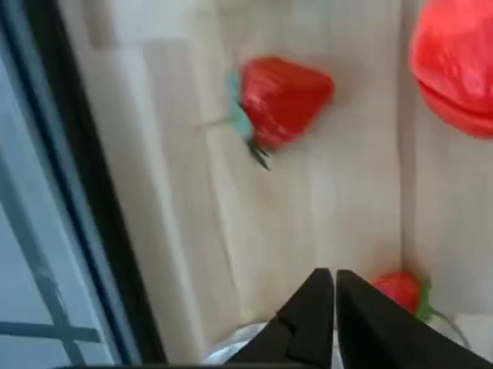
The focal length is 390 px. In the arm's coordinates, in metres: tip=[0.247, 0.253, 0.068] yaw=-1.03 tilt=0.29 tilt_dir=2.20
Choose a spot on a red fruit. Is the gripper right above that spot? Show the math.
Red fruit: at (288, 89)
Going straight down, the gripper lands at: (363, 211)
Gap right in the image ≈ -0.023 m
Gap up in the image ≈ 0.051 m
Image right, in the arm's axes = (cos(yaw), sin(yaw)) = (cos(-1.03), sin(-1.03)) = (0.515, -0.857)
Image up, in the arm's axes = (-sin(yaw), cos(yaw)) = (0.857, 0.515)
Move = gap right · image right + gap up · image up = -0.023 · (0.515, -0.857) + 0.051 · (0.857, 0.515) = (0.032, 0.046) m
Goal = tip + move = (0.247, 0.253) + (0.032, 0.046) = (0.279, 0.299) m
Length of the move = √(0.032² + 0.046²) = 0.056 m
Lined up (within 0.02 m)? 0.056 ≥ 0.02, so no
